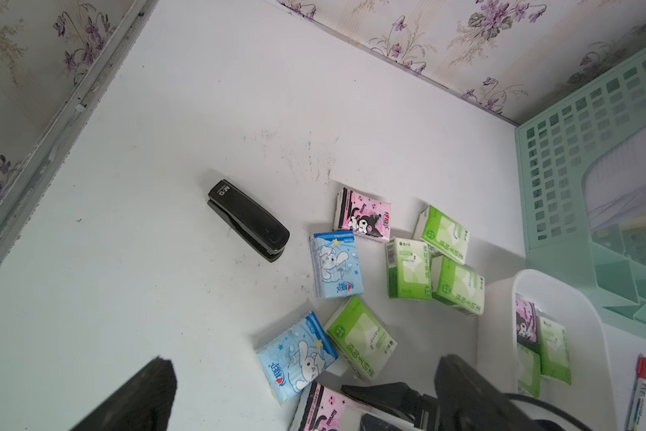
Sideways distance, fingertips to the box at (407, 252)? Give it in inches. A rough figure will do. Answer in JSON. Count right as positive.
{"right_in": 5}

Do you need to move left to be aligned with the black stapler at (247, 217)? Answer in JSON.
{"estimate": true}

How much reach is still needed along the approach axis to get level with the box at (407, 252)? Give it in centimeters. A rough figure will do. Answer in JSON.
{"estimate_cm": 24}

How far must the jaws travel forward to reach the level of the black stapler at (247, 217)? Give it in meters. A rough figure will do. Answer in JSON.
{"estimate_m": 0.21}

